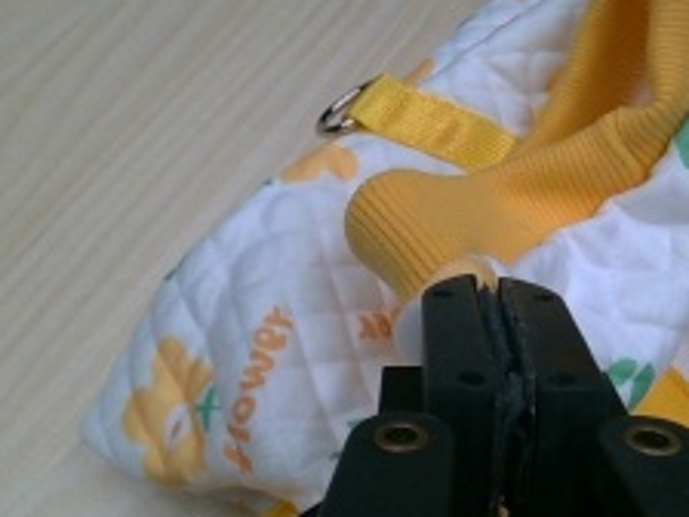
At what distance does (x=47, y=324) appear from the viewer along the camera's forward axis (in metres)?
0.19

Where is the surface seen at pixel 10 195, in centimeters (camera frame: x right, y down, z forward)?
(-10.0, -1.9, 21.9)

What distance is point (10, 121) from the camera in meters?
0.23

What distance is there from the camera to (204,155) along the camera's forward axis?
22.2 cm

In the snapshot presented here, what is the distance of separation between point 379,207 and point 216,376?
0.162ft

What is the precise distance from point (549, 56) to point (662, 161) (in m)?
0.08

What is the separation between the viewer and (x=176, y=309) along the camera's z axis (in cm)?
14.8

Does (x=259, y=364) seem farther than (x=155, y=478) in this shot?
No

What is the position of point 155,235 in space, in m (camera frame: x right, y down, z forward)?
(-0.055, -0.006, 0.207)

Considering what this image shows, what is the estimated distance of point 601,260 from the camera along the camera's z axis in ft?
0.36

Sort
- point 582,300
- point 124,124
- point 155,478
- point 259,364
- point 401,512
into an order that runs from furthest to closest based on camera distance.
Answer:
point 124,124 > point 155,478 > point 259,364 > point 582,300 > point 401,512

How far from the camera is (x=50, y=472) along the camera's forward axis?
171mm

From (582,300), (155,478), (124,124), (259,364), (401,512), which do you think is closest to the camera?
(401,512)

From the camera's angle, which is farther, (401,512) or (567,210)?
(567,210)

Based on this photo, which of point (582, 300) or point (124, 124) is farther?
point (124, 124)

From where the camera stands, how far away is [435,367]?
0.267ft

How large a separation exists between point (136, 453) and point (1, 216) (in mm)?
99

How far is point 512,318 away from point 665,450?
0.100 ft

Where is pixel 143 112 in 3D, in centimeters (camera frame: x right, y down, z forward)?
(-6.5, -4.8, 23.4)

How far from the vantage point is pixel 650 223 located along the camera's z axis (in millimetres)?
112

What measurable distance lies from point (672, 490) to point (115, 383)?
0.13m

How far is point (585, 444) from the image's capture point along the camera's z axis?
74mm

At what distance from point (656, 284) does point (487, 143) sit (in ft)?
0.23
